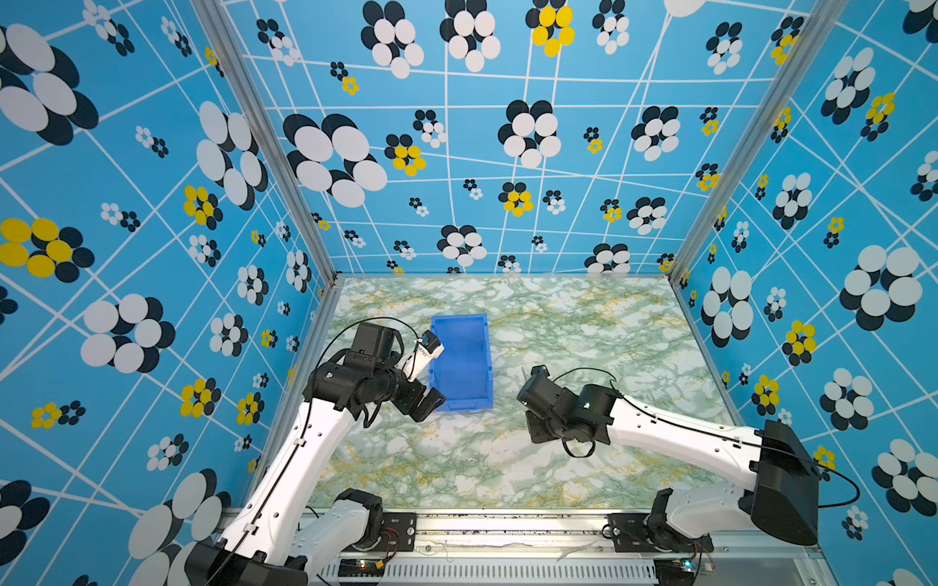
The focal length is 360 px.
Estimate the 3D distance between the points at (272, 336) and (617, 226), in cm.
104.1
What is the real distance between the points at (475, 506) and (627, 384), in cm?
50.2
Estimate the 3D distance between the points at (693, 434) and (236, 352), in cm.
90.4
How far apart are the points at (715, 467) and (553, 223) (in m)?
0.80
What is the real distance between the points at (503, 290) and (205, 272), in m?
0.79
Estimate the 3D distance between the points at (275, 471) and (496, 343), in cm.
70.2
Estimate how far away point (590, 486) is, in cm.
81.1
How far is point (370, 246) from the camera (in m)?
1.18
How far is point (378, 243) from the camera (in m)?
1.17
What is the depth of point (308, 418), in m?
0.47
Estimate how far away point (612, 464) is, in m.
0.84
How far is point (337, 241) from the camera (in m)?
1.16
